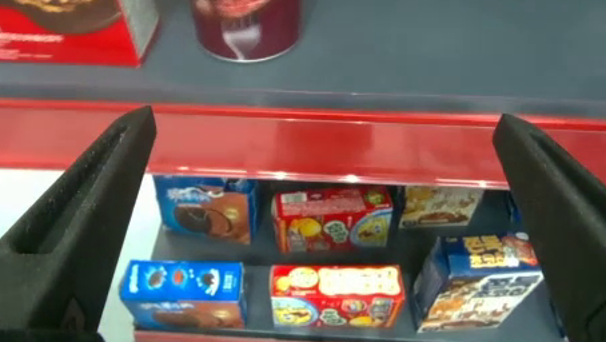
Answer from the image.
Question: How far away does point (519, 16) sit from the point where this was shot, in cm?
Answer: About 27.3 cm from the camera.

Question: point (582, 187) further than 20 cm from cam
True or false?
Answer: false

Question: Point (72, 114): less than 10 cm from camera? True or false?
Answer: false

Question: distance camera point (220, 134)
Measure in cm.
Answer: About 23.2 cm.

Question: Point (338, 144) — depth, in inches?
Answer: It's roughly 9.2 in from the lens.

